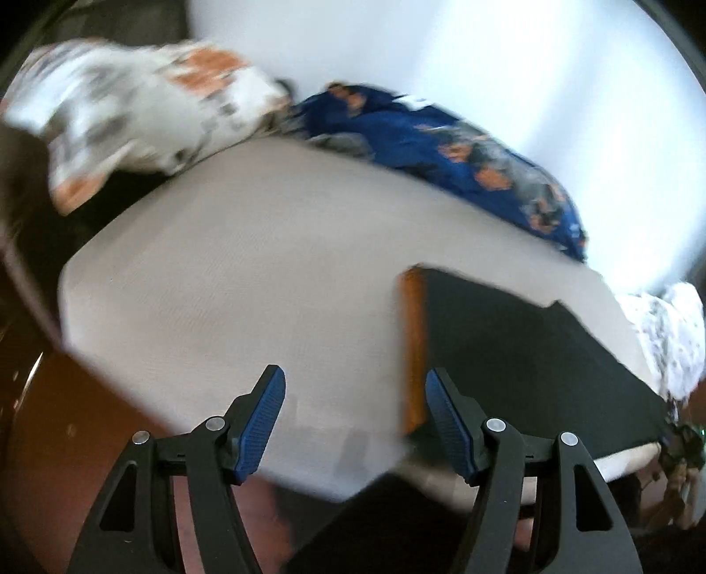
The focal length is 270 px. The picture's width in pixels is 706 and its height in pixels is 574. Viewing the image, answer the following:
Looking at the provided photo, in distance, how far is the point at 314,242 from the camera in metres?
0.269

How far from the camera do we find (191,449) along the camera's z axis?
60 mm

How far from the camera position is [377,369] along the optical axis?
0.192 m

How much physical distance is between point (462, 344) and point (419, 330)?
34mm

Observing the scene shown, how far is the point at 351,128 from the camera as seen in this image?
454 millimetres

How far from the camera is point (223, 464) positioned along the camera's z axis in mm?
61

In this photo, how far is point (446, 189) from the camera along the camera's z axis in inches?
20.46

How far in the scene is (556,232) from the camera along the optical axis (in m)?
0.553

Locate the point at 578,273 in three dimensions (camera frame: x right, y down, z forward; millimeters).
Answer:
(617, -71, 559)

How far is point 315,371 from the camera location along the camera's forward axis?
177 mm

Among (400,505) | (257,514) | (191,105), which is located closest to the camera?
(257,514)

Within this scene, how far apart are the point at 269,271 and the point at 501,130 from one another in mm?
706

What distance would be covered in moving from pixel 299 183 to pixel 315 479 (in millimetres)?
348

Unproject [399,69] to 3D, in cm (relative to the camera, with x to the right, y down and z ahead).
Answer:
(11.2, -56.1, 48.0)

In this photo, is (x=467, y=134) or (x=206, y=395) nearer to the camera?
(x=206, y=395)

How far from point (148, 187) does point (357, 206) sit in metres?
0.276

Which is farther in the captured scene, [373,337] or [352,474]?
[373,337]

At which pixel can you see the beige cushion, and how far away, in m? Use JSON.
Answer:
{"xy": [221, 265], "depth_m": 0.211}
